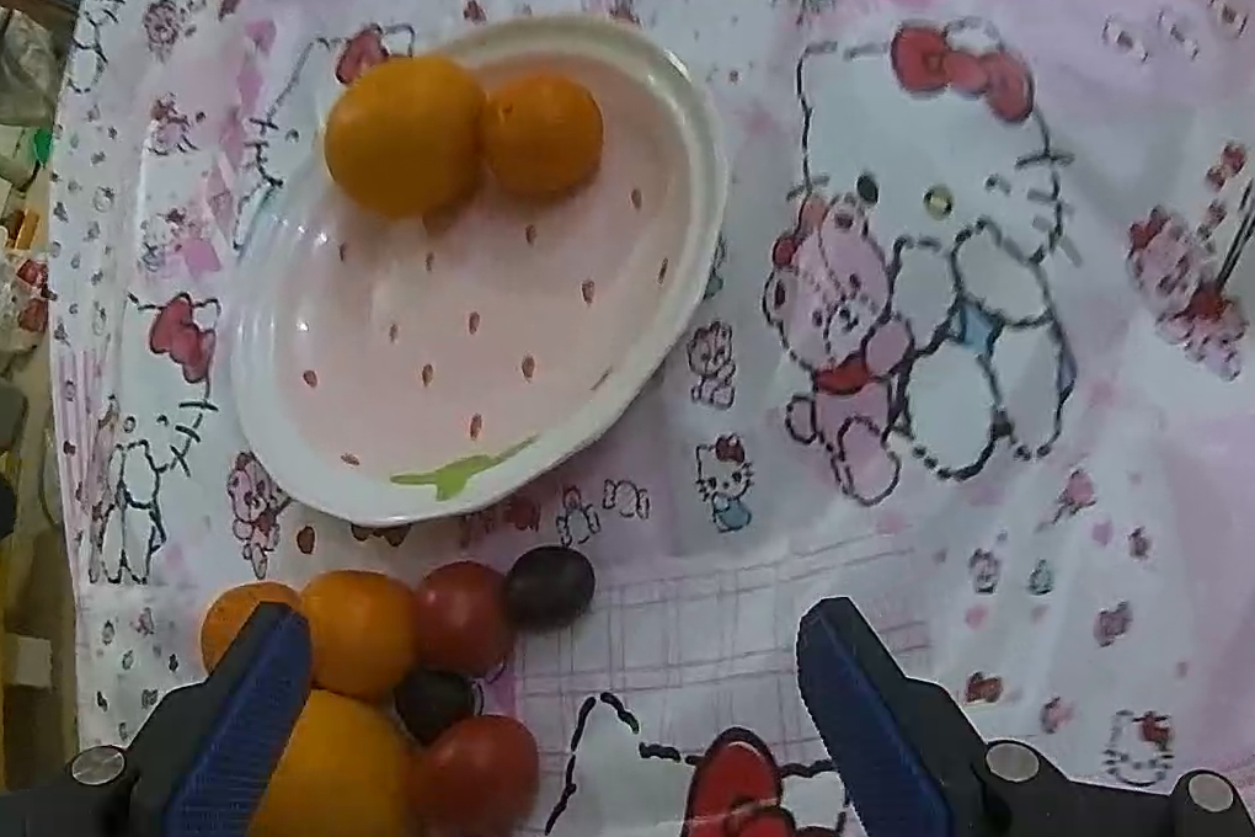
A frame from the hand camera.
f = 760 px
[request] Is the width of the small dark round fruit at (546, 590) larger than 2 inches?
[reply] No
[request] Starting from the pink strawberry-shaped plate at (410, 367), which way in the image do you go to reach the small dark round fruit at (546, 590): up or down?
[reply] Down
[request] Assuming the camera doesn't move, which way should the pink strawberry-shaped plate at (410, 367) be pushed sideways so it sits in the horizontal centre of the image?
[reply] Right
